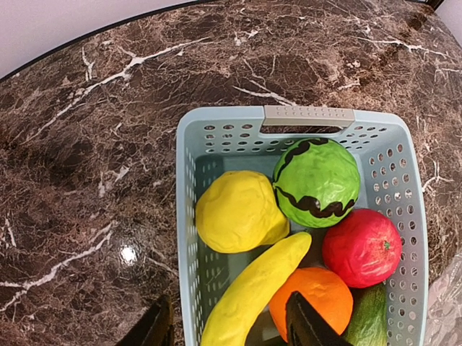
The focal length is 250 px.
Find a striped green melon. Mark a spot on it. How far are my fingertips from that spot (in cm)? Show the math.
Where the fingertips would meet: pixel (230, 304), depth ≈ 9.2 cm
Striped green melon: pixel (316, 179), depth ≈ 17.8 cm
Forward = object depth − fingertip depth = 17.8 − 9.2 = 8.6 cm
Right of the fingertips ≈ 6.7 cm
Down from the fingertips ≈ -5.0 cm
Distance = √(forward² + right² + down²) = √(8.6² + 6.7² + (-5.0)²) = 12.0 cm
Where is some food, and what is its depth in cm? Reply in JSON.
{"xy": [233, 316], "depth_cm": 15.4}
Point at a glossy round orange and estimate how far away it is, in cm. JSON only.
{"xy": [320, 285], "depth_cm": 17.1}
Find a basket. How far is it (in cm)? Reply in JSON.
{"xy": [220, 140], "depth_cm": 21.2}
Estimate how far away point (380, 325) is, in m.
0.175
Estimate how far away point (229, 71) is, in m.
0.286
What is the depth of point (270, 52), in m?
0.297
